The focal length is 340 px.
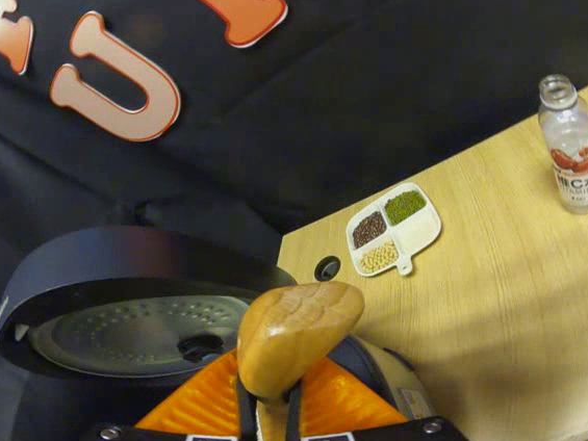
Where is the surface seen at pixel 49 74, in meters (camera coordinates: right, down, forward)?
(-0.549, -0.368, 0.535)

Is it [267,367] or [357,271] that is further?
[357,271]

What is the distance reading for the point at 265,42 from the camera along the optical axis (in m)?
0.470

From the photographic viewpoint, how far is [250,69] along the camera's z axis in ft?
1.697

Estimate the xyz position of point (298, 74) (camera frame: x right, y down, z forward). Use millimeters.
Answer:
(11, -279, 516)

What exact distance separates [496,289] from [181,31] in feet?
2.152

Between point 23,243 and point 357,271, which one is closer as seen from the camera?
point 357,271

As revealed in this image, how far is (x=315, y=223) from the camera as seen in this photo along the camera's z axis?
795mm

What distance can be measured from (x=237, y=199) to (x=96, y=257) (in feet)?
2.222

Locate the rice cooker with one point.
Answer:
(137, 314)

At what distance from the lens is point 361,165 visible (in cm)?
66.5

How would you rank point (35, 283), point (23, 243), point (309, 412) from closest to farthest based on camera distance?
point (309, 412) → point (35, 283) → point (23, 243)

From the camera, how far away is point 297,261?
74.5cm

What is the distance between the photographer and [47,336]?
177mm

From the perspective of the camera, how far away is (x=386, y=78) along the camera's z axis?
49.6cm

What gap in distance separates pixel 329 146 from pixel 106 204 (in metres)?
0.582

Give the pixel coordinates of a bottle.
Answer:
[571, 146]

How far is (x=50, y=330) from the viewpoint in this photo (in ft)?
0.574

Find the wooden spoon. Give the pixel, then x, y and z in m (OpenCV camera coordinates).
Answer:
[296, 335], at (0.001, 0.039, 0.095)

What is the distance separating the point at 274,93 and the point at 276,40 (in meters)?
0.115
